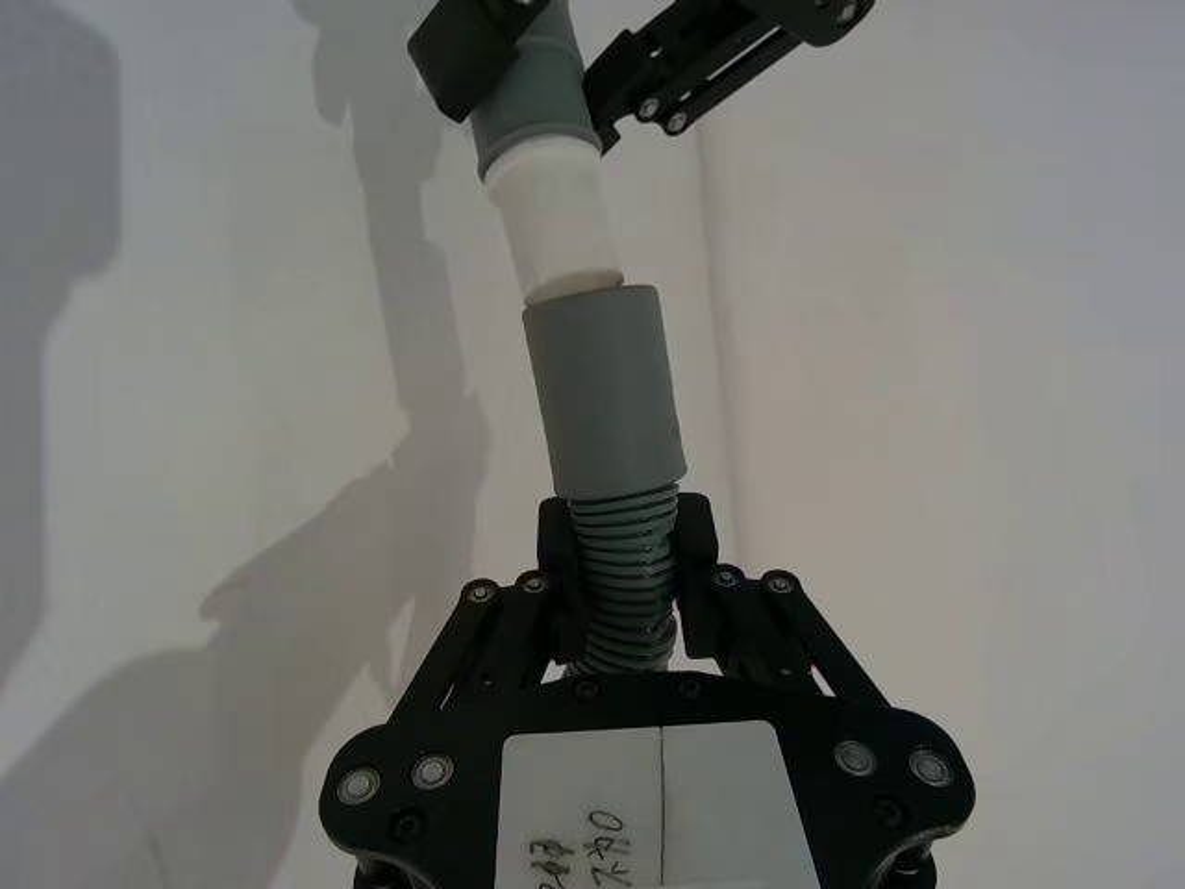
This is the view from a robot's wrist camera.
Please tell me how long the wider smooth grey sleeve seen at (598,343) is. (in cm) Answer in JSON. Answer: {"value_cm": 4.2}
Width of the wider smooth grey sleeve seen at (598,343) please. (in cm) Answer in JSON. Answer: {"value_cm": 2.8}
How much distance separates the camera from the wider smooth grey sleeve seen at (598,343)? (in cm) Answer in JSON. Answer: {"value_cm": 15.1}
